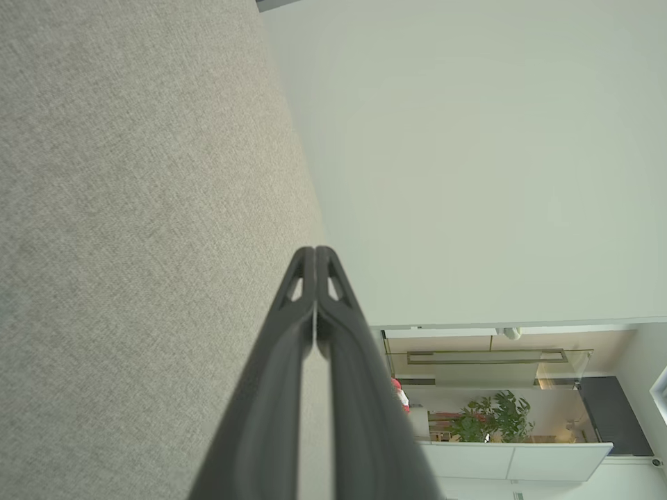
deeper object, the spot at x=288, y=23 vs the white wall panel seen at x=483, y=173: white wall panel seen at x=483, y=173
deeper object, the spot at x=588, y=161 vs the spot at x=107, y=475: spot at x=588, y=161
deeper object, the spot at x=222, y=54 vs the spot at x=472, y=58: spot at x=472, y=58
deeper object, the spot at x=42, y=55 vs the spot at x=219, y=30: spot at x=219, y=30
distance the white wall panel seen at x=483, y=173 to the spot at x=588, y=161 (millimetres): 186
